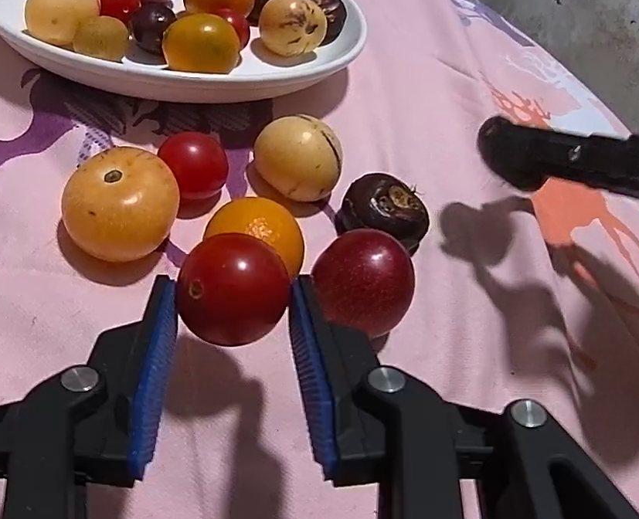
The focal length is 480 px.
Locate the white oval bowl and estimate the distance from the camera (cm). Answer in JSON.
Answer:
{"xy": [53, 55], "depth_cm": 16.8}

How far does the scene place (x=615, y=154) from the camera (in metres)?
0.148

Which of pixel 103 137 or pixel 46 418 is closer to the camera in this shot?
pixel 46 418

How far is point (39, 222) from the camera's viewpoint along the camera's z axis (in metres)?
0.156

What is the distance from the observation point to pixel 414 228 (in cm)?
20.4

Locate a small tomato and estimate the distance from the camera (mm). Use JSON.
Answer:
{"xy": [194, 165], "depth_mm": 178}

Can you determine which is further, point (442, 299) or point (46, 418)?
point (442, 299)

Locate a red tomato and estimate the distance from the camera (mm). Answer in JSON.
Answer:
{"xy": [231, 289], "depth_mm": 111}

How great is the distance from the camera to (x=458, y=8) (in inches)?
19.39

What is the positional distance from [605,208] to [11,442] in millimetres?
370

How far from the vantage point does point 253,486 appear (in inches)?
5.15

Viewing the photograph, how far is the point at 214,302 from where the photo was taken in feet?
0.364

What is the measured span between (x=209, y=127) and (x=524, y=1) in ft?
5.563

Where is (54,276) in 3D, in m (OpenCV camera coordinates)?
(-0.091, 0.009, 0.147)

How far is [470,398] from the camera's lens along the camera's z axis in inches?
6.84

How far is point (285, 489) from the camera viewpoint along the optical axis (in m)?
0.133

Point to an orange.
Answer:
[258,223]

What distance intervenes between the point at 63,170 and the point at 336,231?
0.121 m

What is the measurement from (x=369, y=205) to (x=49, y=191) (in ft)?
0.436

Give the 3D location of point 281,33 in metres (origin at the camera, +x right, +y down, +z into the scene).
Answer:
(-0.019, -0.129, 0.251)

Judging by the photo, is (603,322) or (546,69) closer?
(603,322)
